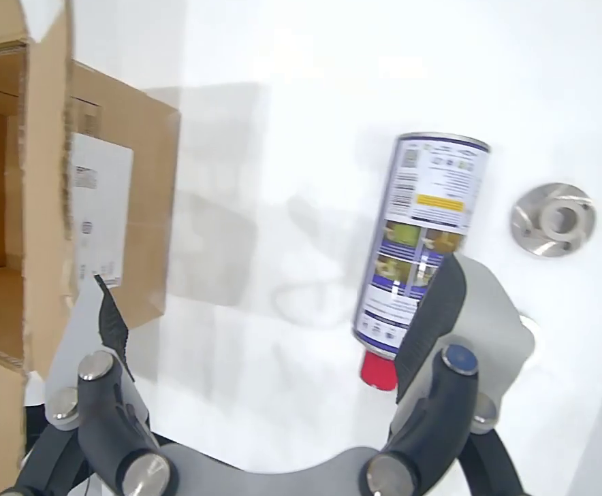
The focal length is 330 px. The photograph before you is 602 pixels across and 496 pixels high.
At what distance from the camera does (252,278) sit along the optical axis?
0.350 metres

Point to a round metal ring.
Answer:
(551, 220)

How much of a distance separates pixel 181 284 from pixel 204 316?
4.6 centimetres

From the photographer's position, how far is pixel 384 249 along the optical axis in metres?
0.247

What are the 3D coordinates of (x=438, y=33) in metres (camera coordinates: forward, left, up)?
(0.264, -0.114, 0.175)

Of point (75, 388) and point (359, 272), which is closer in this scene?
point (75, 388)

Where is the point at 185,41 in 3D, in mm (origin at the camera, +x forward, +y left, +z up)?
(334, 123, 217)

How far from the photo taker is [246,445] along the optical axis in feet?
1.245

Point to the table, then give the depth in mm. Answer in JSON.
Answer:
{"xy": [310, 182], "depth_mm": 316}

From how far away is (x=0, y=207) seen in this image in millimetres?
428

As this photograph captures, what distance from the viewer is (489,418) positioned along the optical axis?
0.266 feet

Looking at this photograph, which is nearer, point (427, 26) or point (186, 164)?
point (427, 26)

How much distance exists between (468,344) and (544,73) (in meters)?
0.271

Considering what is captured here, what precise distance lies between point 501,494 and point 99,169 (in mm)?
303

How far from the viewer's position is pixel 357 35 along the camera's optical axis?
0.283 m

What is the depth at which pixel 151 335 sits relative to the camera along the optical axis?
0.403 metres

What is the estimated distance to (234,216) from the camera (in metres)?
0.346

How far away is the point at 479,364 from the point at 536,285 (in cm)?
23.6

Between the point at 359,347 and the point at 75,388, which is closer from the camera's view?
the point at 75,388
